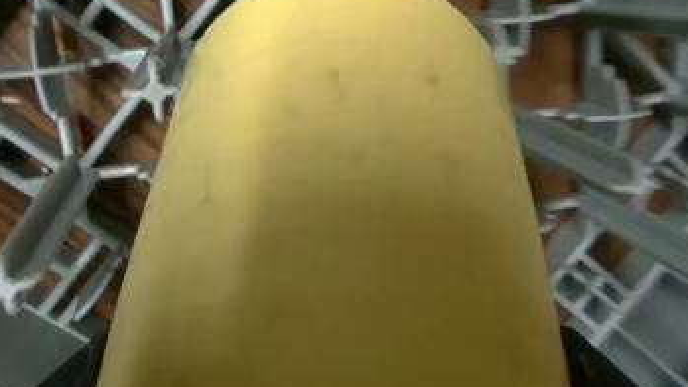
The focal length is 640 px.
The depth at the spot at pixel (x=351, y=79) is 87 mm.
The depth at the spot at pixel (x=336, y=42) is 92 mm.
Looking through the camera, the spot at pixel (x=271, y=314) is about 68 mm away.
